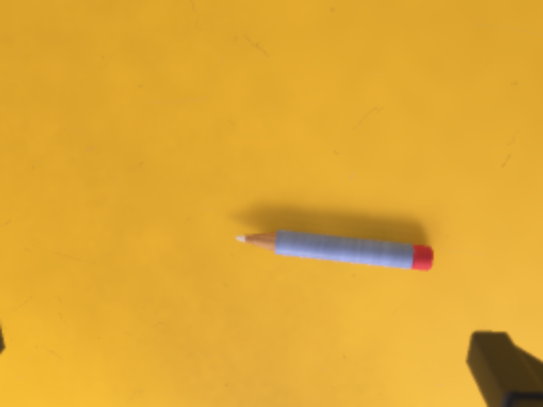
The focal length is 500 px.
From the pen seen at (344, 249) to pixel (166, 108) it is 9.5 centimeters.
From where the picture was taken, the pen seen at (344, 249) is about 21.2 centimeters away.
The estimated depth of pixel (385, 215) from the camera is 21.4 centimeters.
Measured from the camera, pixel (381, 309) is 23.5 centimeters away.
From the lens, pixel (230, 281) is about 24.1 centimeters away.
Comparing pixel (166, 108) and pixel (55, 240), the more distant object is pixel (55, 240).
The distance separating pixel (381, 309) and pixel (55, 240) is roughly 16.1 centimeters.
